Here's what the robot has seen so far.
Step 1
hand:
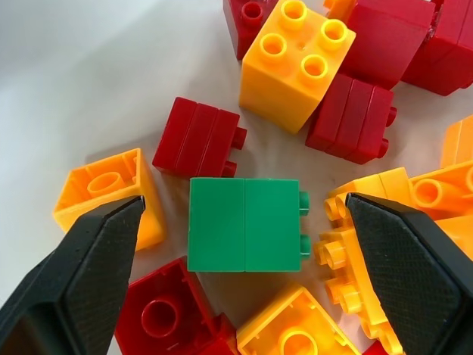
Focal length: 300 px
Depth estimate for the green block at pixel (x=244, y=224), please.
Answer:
Depth: 10.1 centimeters.
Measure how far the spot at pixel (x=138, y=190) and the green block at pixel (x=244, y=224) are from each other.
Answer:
Estimated: 3.8 centimeters.
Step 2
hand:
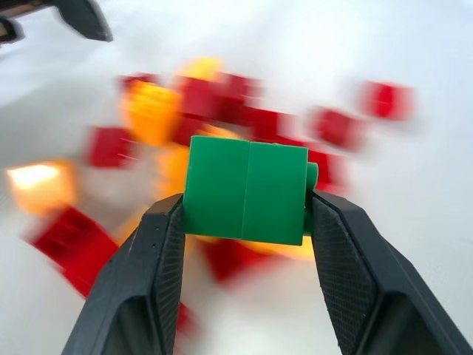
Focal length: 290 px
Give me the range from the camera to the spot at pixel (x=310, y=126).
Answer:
Its depth is about 24.2 centimeters.
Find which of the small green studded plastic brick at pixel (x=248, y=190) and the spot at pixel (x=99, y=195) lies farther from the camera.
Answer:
Probably the spot at pixel (x=99, y=195).
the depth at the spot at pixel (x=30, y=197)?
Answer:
Depth: 17.3 centimeters.
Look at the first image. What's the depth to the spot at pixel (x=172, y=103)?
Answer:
Looks like 14.1 centimeters.
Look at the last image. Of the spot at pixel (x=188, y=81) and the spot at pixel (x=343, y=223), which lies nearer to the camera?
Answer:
The spot at pixel (x=343, y=223) sits closer.
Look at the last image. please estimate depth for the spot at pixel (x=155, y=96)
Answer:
The depth is 20.4 centimeters.
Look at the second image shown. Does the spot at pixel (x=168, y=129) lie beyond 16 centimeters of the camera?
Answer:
Yep
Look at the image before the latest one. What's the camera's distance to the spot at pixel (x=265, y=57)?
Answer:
10.5 centimeters from the camera.
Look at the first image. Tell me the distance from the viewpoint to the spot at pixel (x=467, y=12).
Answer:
It's about 12.0 centimeters away.
